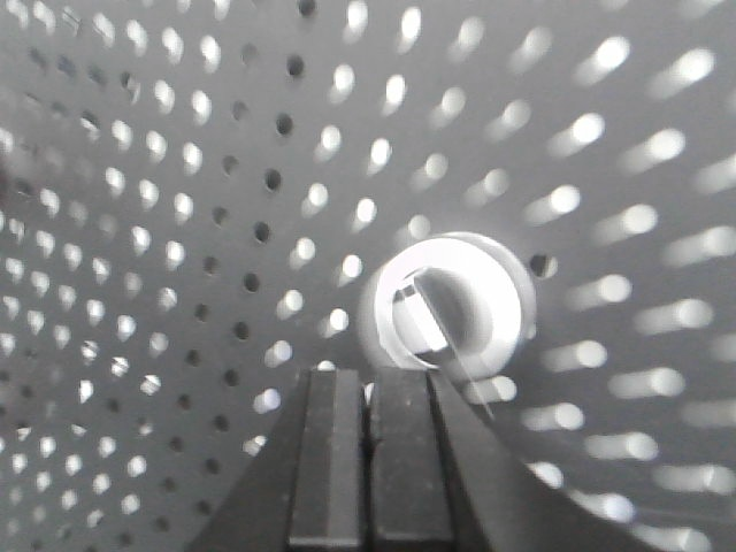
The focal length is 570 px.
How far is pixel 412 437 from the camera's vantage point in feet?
0.307

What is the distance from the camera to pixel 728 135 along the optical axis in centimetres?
12.2

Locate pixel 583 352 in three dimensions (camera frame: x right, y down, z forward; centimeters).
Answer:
(5.3, 2.3, 14.0)

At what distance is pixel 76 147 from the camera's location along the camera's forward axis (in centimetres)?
19.5

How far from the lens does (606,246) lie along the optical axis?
133 millimetres

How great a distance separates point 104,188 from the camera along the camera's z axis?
0.191 m

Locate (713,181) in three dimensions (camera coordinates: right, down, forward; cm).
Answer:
(7.4, -1.6, 12.2)

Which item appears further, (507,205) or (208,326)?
(208,326)

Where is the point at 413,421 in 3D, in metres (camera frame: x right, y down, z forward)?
(0.008, 0.028, 0.098)

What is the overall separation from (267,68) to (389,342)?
84mm

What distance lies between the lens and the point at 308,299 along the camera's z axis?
16.6cm

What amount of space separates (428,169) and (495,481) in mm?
89

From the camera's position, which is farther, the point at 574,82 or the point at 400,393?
the point at 574,82

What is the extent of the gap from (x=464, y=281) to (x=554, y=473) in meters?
0.065

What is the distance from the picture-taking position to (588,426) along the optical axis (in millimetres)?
143

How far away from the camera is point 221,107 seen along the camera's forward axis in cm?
16.9

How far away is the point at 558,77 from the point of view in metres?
0.132

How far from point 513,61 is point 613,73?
2.3cm

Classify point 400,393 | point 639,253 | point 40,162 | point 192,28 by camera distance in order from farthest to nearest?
point 40,162 > point 192,28 > point 639,253 > point 400,393

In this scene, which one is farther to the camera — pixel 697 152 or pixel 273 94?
pixel 273 94

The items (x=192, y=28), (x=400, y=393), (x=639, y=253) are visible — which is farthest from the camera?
(x=192, y=28)

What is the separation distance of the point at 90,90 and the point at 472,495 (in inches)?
7.06

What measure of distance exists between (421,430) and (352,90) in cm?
9.2
